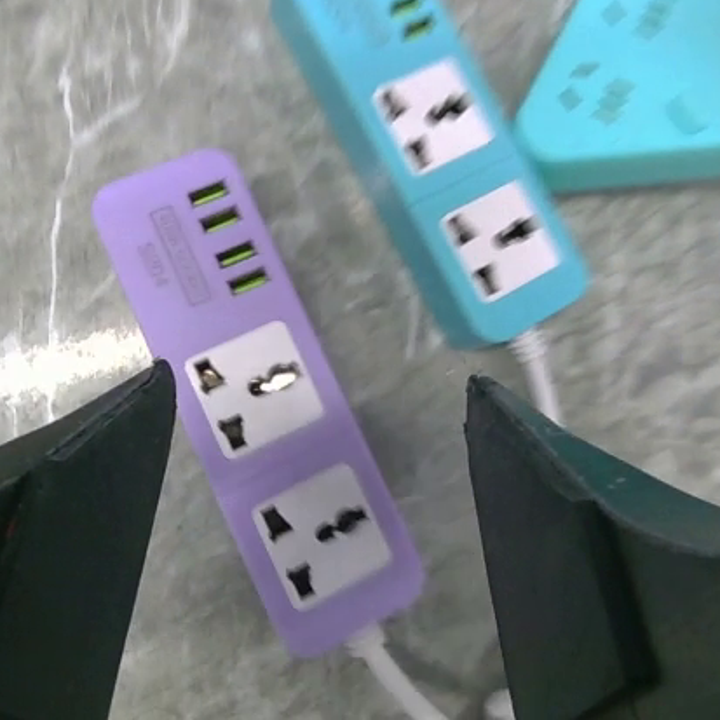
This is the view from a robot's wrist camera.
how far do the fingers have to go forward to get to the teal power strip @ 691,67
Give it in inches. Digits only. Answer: 5.9
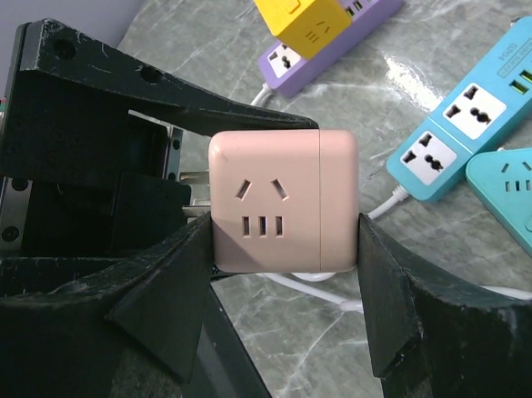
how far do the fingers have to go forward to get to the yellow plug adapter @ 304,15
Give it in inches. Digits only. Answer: 8.8
